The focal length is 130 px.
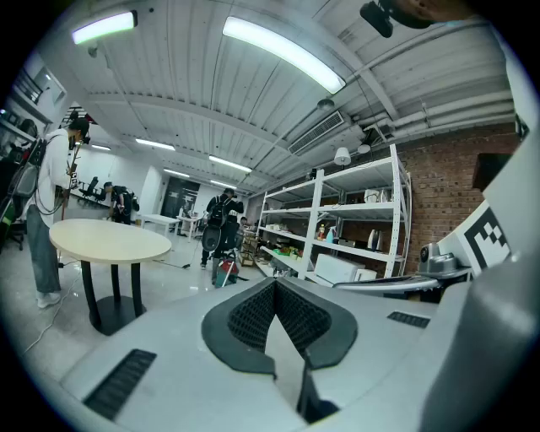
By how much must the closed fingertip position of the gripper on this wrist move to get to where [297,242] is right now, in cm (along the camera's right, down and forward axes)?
(52.4, 52.9, 260.7)

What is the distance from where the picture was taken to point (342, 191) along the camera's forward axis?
1.886 m

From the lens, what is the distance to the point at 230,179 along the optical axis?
5.427 meters

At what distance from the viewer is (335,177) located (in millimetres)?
1467

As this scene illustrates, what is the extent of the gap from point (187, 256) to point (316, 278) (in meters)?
2.737

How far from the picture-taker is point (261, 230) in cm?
409.9

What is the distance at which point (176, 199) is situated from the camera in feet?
16.052

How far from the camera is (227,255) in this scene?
303.4 centimetres

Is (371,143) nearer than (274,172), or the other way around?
(371,143)

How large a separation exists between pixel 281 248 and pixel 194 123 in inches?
132.78

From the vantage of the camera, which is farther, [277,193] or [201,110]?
[277,193]

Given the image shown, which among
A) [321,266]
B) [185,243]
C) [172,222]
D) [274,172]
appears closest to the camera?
[321,266]

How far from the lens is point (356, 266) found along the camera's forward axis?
40.89 inches

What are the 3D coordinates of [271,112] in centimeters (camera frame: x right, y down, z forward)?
(-2.8, -171.2, 178.0)

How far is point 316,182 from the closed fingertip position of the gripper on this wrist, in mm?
1768

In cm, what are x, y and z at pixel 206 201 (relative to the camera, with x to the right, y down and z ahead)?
(-291.9, -64.2, 522.0)

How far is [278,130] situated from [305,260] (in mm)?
2320

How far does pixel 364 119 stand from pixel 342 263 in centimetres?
186.1

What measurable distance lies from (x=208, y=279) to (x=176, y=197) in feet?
15.849

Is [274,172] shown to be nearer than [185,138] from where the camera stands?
No

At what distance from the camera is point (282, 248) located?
8.955 ft

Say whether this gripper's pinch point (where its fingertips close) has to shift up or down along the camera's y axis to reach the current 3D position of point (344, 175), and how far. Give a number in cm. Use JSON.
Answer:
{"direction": "up", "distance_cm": 52.9}

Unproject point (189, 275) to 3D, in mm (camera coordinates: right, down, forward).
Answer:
(-1355, 971, 1752)

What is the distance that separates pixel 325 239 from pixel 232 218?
205.8 cm

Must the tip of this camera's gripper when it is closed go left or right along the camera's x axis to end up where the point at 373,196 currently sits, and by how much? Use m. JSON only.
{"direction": "right", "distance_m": 1.037}

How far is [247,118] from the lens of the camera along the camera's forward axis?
198.4 centimetres

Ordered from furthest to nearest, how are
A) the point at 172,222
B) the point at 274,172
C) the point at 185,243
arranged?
the point at 274,172
the point at 185,243
the point at 172,222
